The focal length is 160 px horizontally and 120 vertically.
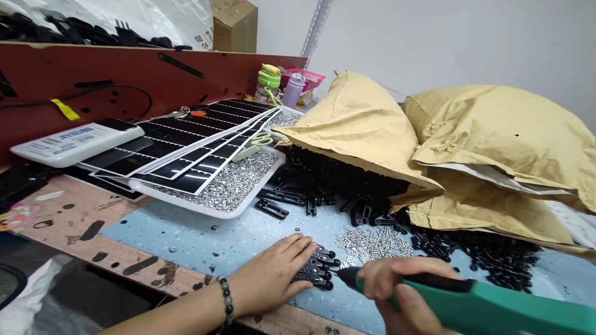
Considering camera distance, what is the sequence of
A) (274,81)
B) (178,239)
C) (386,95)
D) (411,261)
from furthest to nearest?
(274,81)
(386,95)
(178,239)
(411,261)

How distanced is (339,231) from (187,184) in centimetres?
33.5

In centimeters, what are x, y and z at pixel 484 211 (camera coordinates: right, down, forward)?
(50.5, 15.9, 40.9)

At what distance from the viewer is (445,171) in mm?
514

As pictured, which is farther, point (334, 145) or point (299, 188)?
point (299, 188)

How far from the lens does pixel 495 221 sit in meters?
0.402

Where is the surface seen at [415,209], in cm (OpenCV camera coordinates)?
(31.1, 14.8, 41.1)

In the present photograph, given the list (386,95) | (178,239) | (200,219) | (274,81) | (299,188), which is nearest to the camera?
(178,239)

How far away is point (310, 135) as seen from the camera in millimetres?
339

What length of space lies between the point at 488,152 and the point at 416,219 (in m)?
0.281

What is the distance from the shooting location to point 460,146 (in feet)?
1.250

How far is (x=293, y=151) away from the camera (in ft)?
1.393

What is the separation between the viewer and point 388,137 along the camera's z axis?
15.58 inches

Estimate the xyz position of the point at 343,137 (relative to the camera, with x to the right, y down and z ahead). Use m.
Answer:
(0.100, -0.087, 0.355)

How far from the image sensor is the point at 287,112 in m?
0.633

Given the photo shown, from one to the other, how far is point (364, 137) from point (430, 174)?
1.091ft

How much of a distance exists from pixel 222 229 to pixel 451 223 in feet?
1.821

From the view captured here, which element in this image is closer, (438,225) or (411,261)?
(411,261)

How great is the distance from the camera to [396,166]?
13.61 inches

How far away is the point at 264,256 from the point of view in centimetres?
26.0

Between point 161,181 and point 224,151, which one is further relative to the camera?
point 224,151

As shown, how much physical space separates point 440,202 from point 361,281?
16.54 inches

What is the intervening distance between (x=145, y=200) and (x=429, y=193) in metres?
0.565
